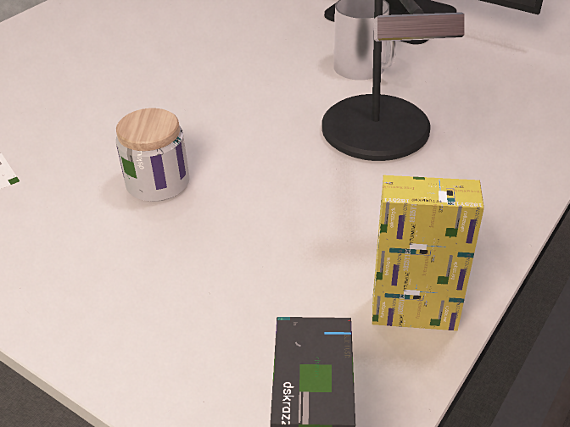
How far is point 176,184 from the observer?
95.0 cm

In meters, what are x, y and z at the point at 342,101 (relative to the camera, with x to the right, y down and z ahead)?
(0.090, -0.177, 1.107)

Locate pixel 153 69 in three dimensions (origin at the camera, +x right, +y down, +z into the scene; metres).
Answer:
(-0.230, -0.252, 1.231)

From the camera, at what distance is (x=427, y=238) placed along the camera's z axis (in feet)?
2.273

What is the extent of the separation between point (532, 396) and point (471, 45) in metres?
1.028

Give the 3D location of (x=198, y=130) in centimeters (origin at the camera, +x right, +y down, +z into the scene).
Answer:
(-13.3, -13.0, 108.8)

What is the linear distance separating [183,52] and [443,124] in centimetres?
49.4

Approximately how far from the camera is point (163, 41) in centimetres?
130.9

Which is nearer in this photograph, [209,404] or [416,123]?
[209,404]

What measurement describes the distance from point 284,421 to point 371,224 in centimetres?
43.7

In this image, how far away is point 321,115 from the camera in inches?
43.70

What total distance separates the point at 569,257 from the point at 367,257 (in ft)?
4.815

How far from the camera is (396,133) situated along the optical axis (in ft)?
3.403

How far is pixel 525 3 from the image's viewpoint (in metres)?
1.194

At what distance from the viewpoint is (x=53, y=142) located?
107.2 cm

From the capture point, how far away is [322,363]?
21.82 inches

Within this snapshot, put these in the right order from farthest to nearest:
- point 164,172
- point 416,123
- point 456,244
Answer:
1. point 416,123
2. point 164,172
3. point 456,244

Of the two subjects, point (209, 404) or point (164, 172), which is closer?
point (209, 404)

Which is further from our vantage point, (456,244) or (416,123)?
(416,123)

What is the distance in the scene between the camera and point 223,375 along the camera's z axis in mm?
742

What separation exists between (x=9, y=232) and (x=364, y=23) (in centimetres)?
62.1

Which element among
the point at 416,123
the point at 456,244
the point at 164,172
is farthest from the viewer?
the point at 416,123

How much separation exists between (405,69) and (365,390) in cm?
66.5
